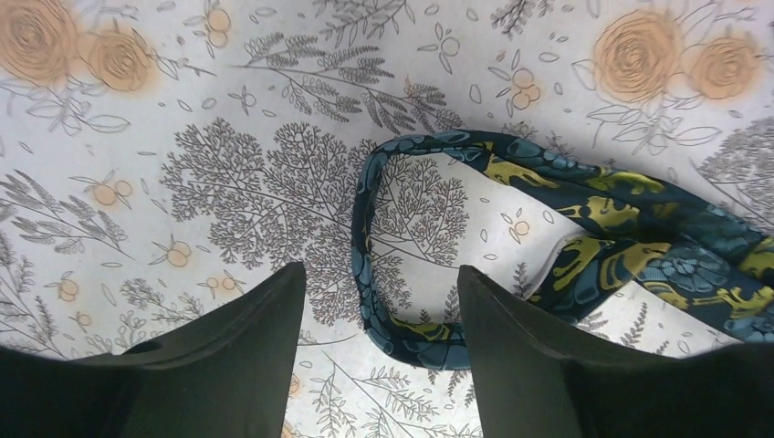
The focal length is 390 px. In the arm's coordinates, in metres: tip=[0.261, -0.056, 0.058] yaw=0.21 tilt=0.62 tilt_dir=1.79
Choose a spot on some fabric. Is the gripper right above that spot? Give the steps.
Fabric: at (200, 113)
Going straight down, the gripper lands at: (385, 233)
Offset right in the image ~ -0.091 m
Offset up in the image ~ 0.059 m
Image right, in the arm's axes = (cos(yaw), sin(yaw)) = (cos(0.21), sin(0.21)) = (0.978, 0.208)
Image up, in the arm's axes = (-sin(yaw), cos(yaw)) = (-0.208, 0.978)
Move = offset right * image right + offset up * image up = -0.091 * (0.978, 0.208) + 0.059 * (-0.208, 0.978) = (-0.101, 0.039) m
Target = tip + move = (0.261, -0.056) + (-0.101, 0.039) = (0.160, -0.017) m
Length of the move = sqrt((-0.101)**2 + 0.039**2) = 0.108 m
Lined up (within 0.02 m)? 0.108 >= 0.02, so no
